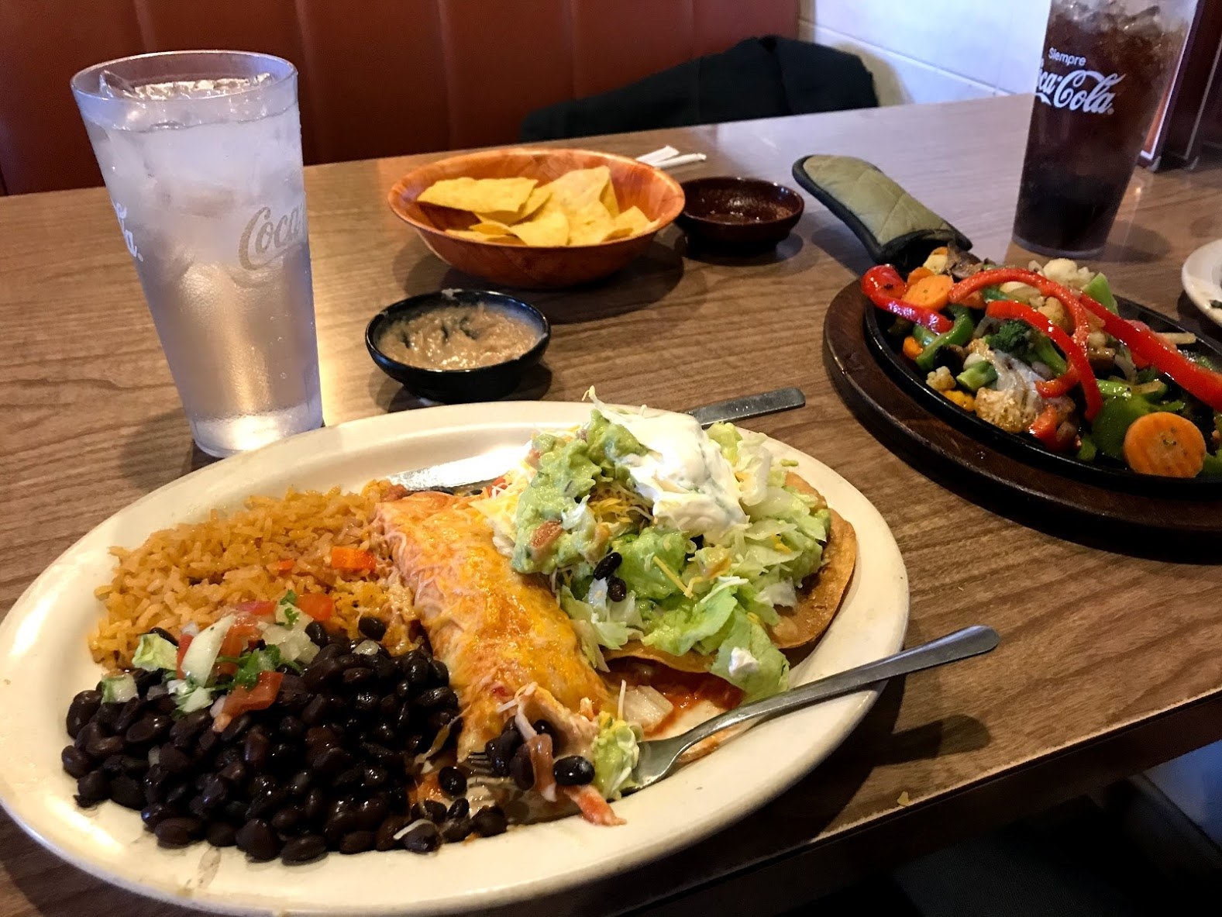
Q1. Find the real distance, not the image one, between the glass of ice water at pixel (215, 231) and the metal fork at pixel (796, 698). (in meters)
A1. 0.288m

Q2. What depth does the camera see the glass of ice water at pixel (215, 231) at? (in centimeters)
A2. 50.1cm

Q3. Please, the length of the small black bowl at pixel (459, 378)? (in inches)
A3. 3.3in

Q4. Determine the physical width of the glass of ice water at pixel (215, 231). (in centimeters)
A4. 7.3cm

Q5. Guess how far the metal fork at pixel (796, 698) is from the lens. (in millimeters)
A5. 416mm

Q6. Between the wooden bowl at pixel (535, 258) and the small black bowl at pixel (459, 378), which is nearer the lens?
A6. the small black bowl

